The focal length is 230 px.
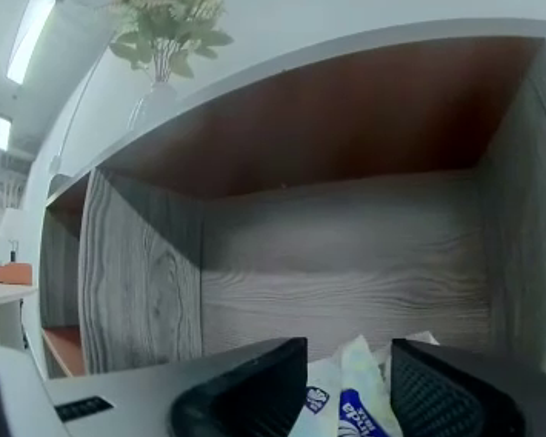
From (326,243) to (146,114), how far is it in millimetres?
257

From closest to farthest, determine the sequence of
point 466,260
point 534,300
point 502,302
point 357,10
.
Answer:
1. point 534,300
2. point 502,302
3. point 466,260
4. point 357,10

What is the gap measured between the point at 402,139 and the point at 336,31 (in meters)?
0.235

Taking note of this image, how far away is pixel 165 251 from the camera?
10.05 inches

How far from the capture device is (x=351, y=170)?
7.17 inches

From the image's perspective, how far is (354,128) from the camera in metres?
0.124

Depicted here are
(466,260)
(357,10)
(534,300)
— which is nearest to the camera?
(534,300)

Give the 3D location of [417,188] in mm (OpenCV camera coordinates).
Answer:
(118, -27, 167)

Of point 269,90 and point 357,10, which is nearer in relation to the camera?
point 269,90

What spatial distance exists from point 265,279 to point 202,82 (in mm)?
329

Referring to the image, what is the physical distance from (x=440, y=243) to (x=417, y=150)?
7.8cm

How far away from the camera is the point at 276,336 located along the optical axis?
0.218 metres

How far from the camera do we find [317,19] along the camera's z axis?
0.279 meters

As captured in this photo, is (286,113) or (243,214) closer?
(286,113)

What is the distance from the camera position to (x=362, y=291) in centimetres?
17.9

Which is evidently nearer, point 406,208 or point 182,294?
point 406,208

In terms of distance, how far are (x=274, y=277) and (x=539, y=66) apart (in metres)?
0.242

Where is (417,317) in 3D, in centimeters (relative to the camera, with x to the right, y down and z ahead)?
(10.9, 8.0, 14.9)

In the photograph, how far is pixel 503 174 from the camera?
3.56 inches

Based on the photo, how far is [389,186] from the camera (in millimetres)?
181

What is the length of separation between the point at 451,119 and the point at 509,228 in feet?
0.241

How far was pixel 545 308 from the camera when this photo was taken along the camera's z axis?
5.0 cm

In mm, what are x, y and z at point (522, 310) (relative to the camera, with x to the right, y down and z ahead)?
(125, 49, 70)
